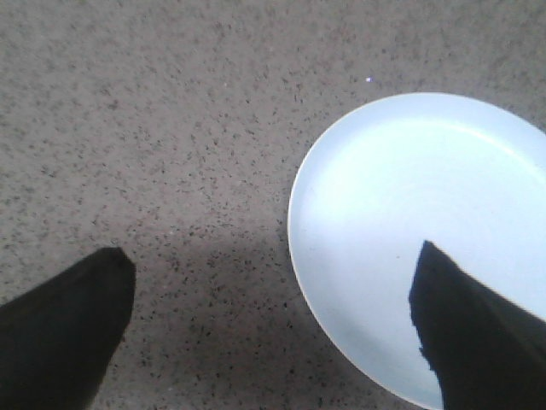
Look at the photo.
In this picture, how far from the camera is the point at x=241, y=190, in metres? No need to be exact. 0.26 m from the camera.
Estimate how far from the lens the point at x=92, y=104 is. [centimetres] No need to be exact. I'd say 28 cm.
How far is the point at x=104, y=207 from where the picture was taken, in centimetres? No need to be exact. I'd estimate 25 cm.
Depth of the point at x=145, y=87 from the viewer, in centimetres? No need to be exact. About 29 cm.
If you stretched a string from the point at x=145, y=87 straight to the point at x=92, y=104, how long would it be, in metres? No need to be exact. About 0.04 m, straight-line.
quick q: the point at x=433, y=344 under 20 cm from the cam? Yes.
